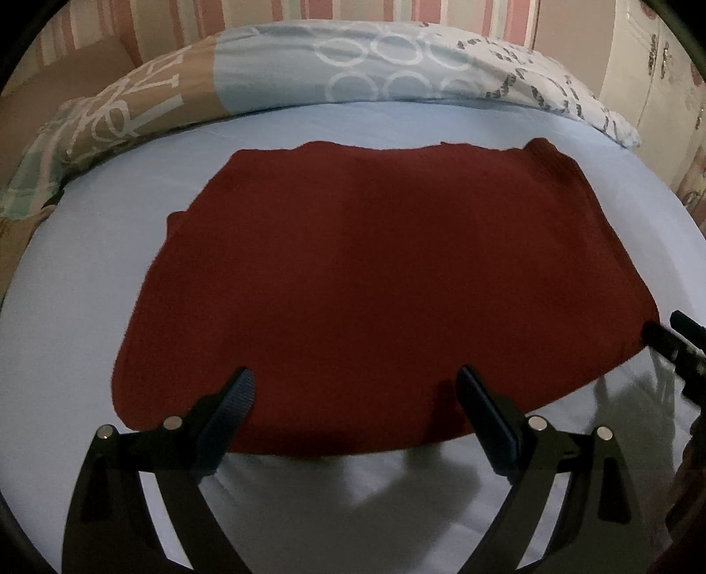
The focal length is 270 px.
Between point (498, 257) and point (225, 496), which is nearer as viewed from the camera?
point (225, 496)

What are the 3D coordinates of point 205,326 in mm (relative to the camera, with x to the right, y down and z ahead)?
(-87, 21, 142)

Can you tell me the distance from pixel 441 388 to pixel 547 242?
5.65 inches

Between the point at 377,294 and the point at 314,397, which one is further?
the point at 377,294

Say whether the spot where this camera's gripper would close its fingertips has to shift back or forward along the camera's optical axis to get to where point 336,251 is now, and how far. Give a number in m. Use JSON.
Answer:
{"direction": "forward", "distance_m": 0.039}

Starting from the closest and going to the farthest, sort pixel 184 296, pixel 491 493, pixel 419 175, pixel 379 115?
pixel 491 493, pixel 184 296, pixel 419 175, pixel 379 115

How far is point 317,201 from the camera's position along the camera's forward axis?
19.6 centimetres

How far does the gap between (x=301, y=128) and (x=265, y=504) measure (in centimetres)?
41.5

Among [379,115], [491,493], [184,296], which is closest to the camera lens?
[491,493]

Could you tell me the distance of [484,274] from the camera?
157mm

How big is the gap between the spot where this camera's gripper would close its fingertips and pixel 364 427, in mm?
34

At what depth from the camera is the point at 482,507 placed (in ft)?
0.319

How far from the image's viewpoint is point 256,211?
7.66 inches

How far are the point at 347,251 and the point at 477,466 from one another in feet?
0.494

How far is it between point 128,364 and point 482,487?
218 mm

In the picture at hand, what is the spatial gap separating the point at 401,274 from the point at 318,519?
0.482 ft

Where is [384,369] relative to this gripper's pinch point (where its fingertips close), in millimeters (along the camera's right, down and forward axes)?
(16, 5, 1)

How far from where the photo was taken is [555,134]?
348 millimetres

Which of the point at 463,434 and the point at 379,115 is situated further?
the point at 379,115

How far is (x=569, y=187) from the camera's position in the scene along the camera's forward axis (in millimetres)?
196

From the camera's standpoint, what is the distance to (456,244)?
170 mm

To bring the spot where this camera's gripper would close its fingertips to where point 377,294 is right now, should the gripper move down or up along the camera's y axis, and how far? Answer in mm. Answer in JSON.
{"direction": "up", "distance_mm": 32}

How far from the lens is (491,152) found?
0.242 m

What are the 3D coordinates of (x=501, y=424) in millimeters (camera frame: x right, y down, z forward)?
(49, 44, 72)

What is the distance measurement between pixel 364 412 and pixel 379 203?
14.1 centimetres

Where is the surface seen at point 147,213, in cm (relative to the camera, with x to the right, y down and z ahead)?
(-24.8, -9.3, 24.9)

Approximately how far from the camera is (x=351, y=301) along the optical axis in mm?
151
